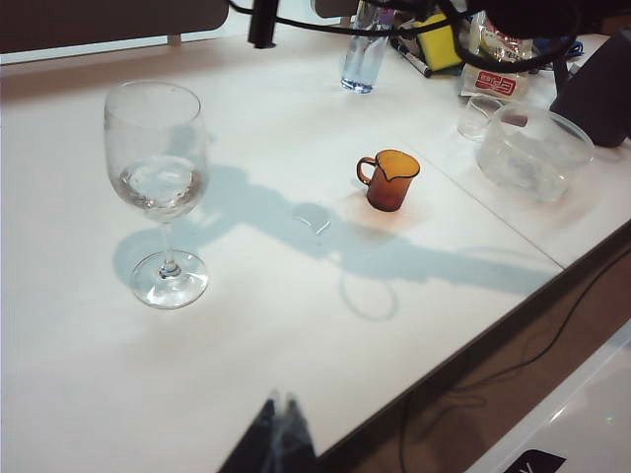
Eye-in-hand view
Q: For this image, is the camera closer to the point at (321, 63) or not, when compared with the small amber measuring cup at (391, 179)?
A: no
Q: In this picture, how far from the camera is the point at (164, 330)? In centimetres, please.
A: around 42.0 cm
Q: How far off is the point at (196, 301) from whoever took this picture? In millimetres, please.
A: around 449 mm
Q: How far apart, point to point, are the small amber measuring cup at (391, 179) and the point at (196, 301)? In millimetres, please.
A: around 275 mm
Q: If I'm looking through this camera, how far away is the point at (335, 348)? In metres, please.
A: around 0.441 m
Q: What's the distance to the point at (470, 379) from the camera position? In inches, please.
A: around 47.6 in
